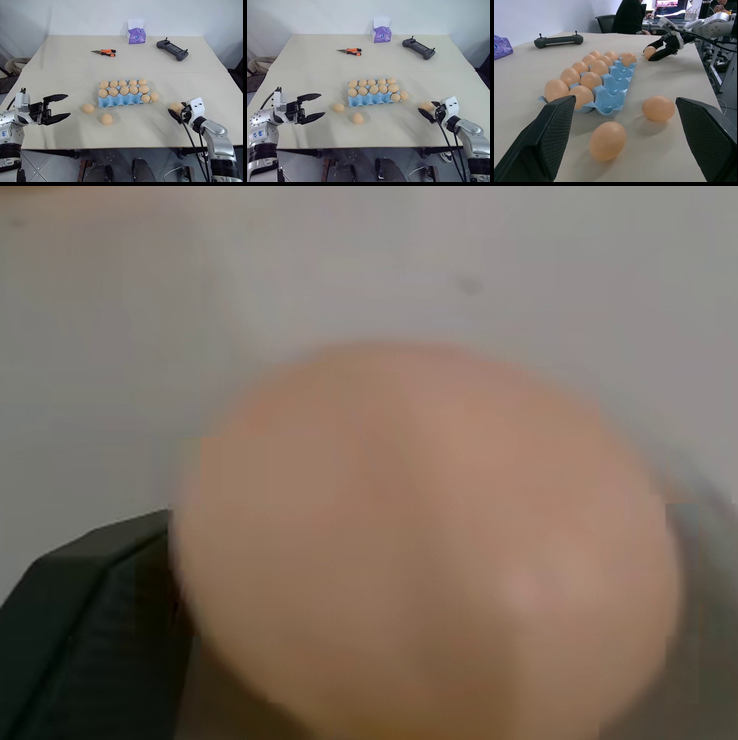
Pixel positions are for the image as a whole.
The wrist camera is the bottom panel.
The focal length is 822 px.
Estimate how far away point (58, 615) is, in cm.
6.7
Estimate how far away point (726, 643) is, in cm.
10.1
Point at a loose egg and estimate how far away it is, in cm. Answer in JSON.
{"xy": [427, 552], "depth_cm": 7.4}
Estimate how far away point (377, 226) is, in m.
0.144
